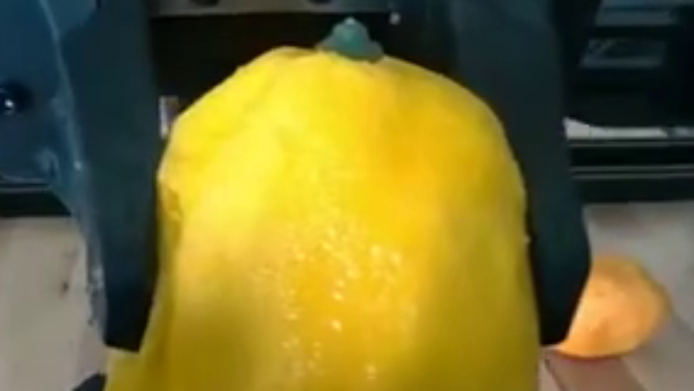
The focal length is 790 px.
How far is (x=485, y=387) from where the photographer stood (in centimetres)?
6.9

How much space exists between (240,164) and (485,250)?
2.2 centimetres

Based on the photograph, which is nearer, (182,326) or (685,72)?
(182,326)

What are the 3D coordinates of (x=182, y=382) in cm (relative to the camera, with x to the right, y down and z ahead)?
(-1.5, 1.6, 6.8)

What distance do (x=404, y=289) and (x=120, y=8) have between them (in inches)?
2.09

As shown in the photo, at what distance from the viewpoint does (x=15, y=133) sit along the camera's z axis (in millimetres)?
129

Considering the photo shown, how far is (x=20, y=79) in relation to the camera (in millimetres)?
125

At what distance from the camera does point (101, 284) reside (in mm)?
70

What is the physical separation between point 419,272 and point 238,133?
2.0 cm

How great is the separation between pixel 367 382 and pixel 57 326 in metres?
0.405

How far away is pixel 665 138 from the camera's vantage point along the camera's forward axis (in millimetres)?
680

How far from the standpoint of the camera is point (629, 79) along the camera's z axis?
164 millimetres

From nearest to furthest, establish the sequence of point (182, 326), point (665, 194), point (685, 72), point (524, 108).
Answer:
1. point (182, 326)
2. point (524, 108)
3. point (685, 72)
4. point (665, 194)

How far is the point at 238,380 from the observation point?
0.216 feet

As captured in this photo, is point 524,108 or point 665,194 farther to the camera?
point 665,194

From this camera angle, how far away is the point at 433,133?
7.2 cm

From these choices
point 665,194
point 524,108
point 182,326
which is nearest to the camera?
point 182,326

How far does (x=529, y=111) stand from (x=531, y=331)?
0.086 ft

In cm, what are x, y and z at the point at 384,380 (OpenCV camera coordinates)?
(0.3, 1.5, 6.5)

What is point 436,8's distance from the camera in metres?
0.111

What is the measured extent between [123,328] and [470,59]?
0.051 m

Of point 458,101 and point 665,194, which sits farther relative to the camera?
point 665,194

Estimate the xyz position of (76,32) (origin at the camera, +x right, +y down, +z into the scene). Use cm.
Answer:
(-3.2, -1.9, 9.1)
